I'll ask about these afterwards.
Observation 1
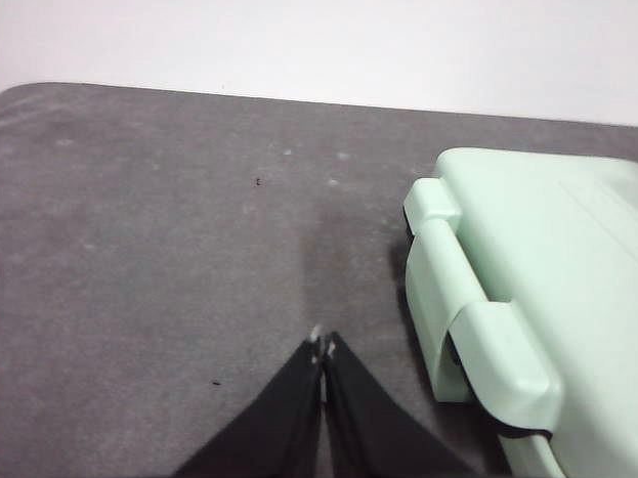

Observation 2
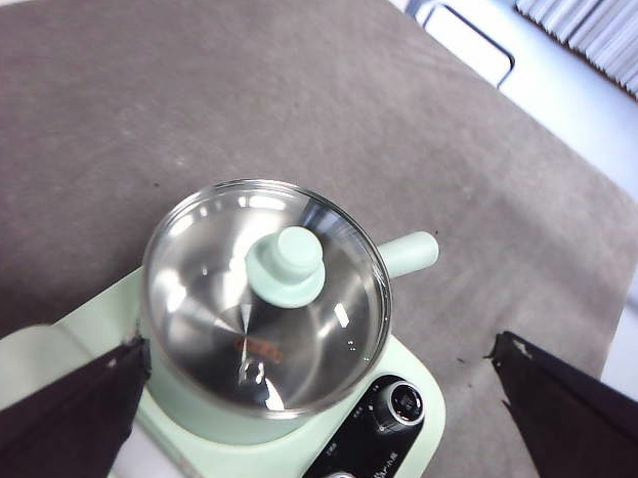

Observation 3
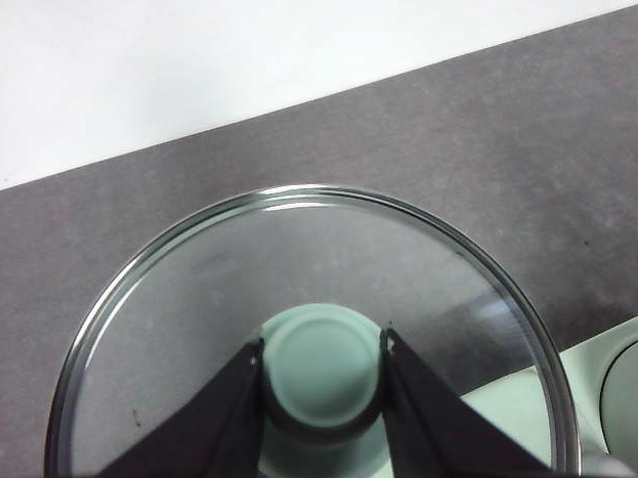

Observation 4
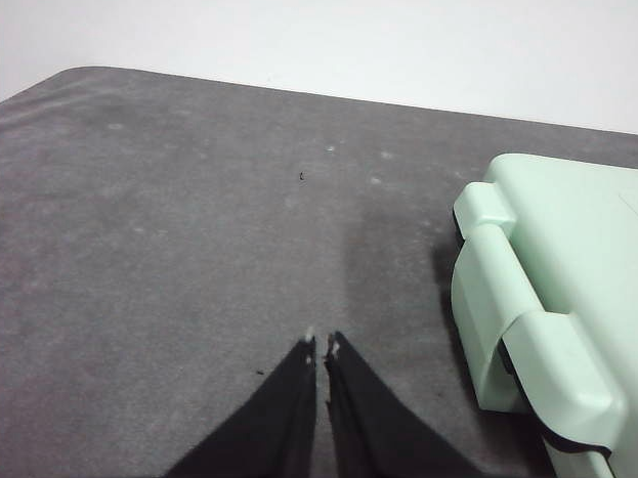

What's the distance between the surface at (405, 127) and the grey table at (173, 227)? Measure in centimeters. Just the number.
36.2

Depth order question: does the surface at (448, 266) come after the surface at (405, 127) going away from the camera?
no

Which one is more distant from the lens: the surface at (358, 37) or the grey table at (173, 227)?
surface at (358, 37)

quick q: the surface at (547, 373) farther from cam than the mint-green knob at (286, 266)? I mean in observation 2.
no

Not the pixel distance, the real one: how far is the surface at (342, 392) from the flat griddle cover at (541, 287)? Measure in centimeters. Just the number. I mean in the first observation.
14.8

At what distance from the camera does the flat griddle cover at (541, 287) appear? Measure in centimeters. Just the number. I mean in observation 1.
20.4

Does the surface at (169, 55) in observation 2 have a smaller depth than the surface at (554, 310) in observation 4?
no

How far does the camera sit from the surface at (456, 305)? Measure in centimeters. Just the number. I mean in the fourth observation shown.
28.7

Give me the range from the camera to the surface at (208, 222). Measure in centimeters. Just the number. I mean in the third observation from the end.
29.8

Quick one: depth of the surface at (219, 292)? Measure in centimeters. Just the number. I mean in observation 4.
30.8

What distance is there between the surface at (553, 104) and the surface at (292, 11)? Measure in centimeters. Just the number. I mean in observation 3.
33.8

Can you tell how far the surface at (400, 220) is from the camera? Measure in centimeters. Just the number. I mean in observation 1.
42.0

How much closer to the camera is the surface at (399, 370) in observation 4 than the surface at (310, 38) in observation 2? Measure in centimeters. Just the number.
43.2

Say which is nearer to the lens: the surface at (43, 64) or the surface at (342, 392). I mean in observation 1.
surface at (342, 392)

